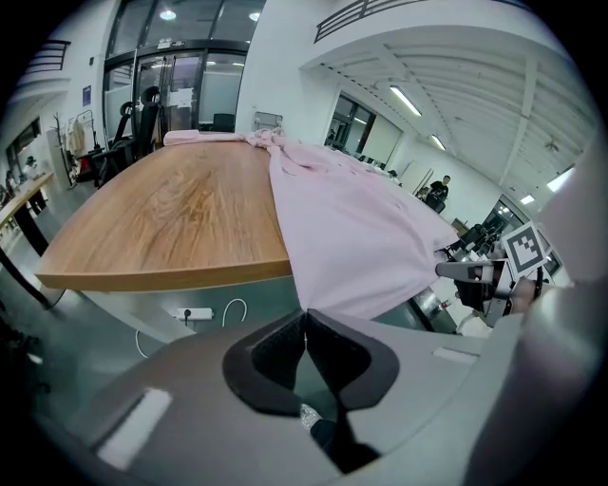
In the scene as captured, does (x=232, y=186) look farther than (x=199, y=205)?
Yes

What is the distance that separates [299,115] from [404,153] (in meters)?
4.888

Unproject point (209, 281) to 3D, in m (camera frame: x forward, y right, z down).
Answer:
(0.099, -0.073, 0.032)

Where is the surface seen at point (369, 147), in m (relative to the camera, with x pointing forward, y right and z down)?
(4.483, 2.463, -3.449)

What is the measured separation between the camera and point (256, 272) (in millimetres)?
114

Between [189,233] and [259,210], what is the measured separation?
0.076m

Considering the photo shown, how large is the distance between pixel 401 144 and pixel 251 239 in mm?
7158

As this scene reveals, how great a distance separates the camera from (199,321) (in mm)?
643

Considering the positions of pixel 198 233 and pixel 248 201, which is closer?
pixel 198 233

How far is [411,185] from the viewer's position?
497.2 centimetres

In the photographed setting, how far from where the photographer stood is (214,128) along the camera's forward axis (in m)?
2.460

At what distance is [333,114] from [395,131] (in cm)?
292.5

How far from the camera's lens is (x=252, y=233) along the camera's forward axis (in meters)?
0.127

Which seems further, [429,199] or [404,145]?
[404,145]

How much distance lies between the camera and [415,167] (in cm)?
475.7

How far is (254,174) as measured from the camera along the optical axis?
0.754ft

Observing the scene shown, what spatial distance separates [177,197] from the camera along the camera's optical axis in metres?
0.135

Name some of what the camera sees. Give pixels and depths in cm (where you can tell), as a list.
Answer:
- power strip (185, 312): 63.8 cm
- cloth (351, 237)
